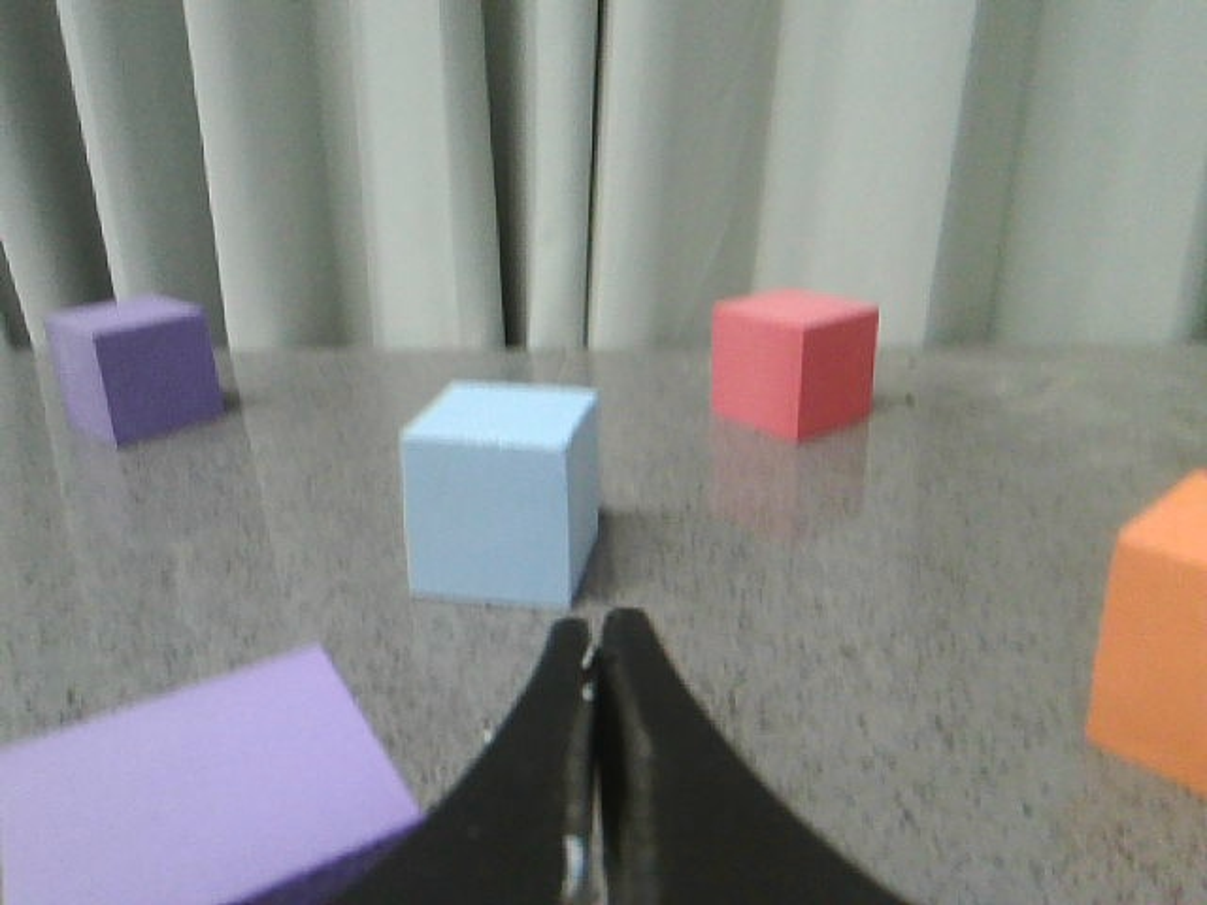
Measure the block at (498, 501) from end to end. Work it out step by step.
True size ≈ 8.5 cm
Endpoints: (494, 600), (503, 383)
Size in the image = √((503 − 494)² + (600 − 383)²) = 217 px
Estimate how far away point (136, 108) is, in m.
0.630
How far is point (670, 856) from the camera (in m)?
0.067
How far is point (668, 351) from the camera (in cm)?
62.5
